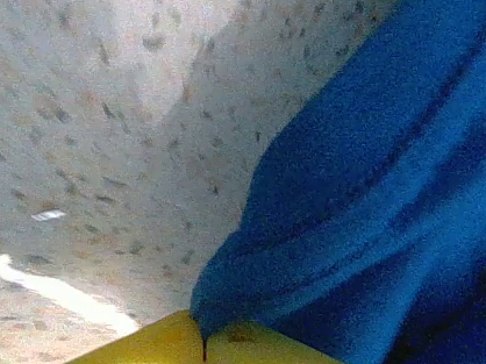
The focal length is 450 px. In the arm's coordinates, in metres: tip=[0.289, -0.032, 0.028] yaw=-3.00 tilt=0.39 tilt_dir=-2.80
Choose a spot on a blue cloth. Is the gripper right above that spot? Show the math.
Blue cloth: at (385, 184)
Going straight down, the gripper lands at: (174, 280)
Gap right in the image: about 0.052 m
Gap up in the image: about 0.021 m
Image right, in the arm's axes = (cos(yaw), sin(yaw)) = (cos(-3.00), sin(-3.00)) = (-0.990, -0.141)
Image up, in the arm's axes = (-sin(yaw), cos(yaw)) = (0.141, -0.990)
Move = gap right * image right + gap up * image up = 0.052 * (-0.990, -0.141) + 0.021 * (0.141, -0.990) = (-0.049, -0.028) m
New position = tip + move = (0.289, -0.032) + (-0.049, -0.028) = (0.240, -0.060) m
Length of the move = sqrt((-0.049)^2 + (-0.028)^2) = 0.056 m
Lined up (within 0.02 m)? 0.056 >= 0.02, so no
